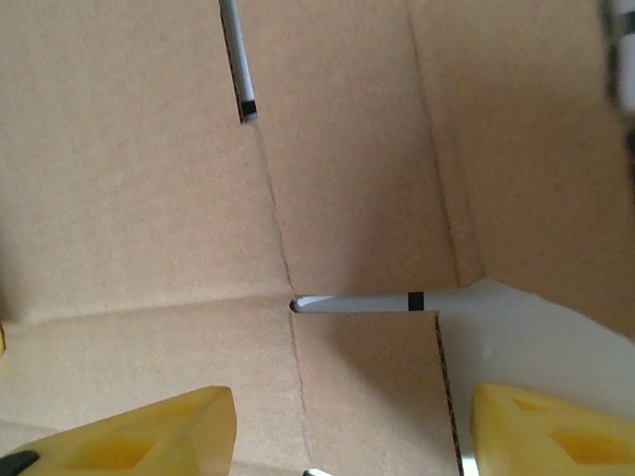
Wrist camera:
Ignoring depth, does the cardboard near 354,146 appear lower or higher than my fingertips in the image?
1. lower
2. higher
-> 2. higher
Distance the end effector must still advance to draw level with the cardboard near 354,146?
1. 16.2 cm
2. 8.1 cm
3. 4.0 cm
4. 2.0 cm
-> 3. 4.0 cm
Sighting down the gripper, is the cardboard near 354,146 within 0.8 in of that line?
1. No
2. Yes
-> 1. No
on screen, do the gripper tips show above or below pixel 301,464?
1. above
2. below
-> 1. above
